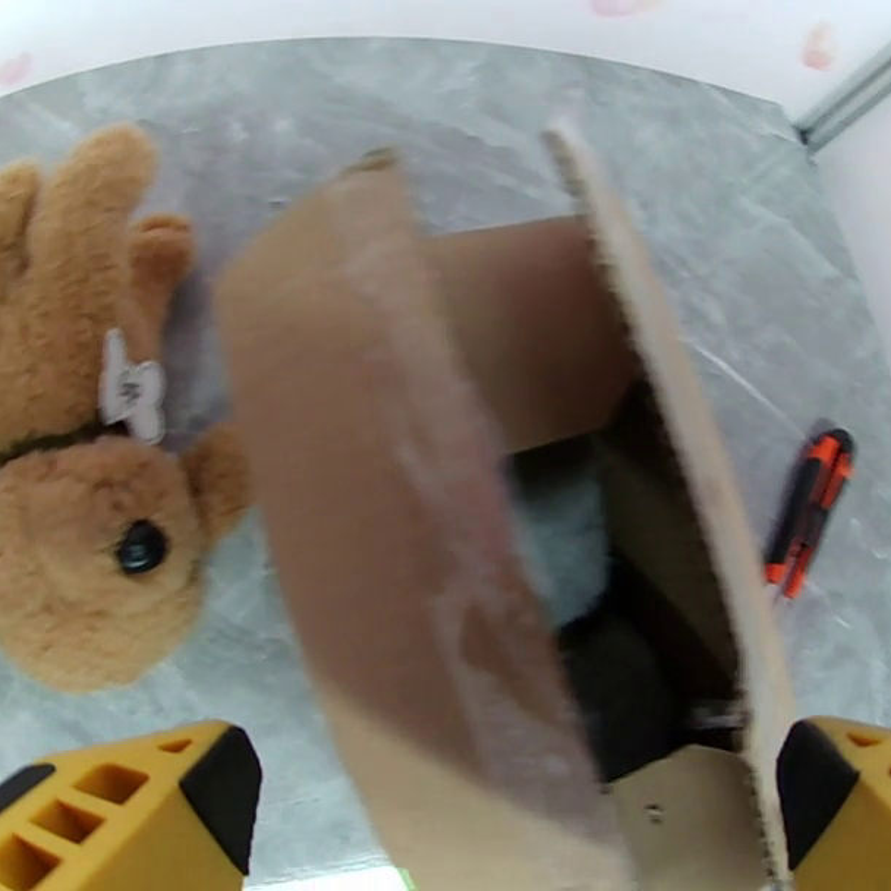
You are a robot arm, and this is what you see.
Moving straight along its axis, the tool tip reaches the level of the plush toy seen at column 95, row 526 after 7.6 centimetres.
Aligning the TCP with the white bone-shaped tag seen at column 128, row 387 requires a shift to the left.
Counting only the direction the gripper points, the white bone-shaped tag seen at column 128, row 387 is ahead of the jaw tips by 13.5 centimetres.
